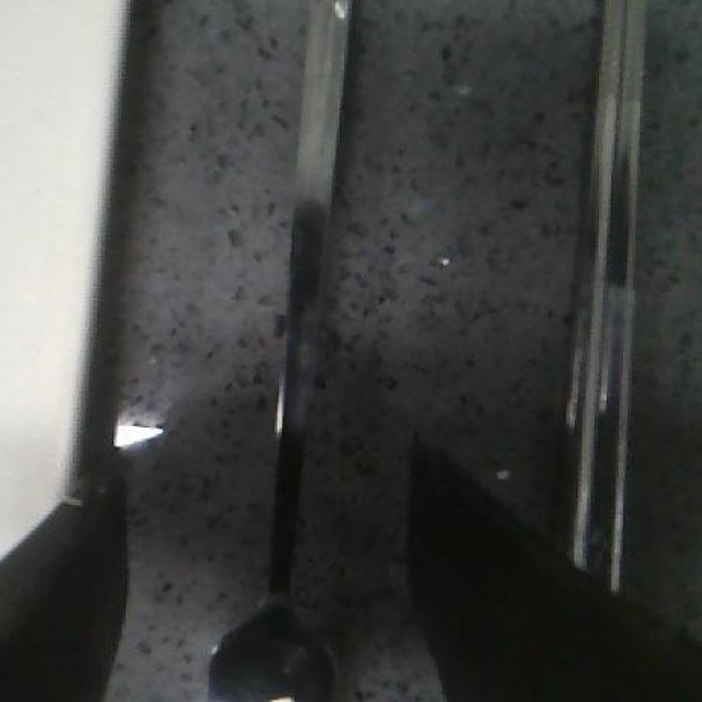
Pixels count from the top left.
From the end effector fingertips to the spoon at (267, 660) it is 4.1 cm.
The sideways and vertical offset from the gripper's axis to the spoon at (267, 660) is 0.1 cm to the left and 3.9 cm down.
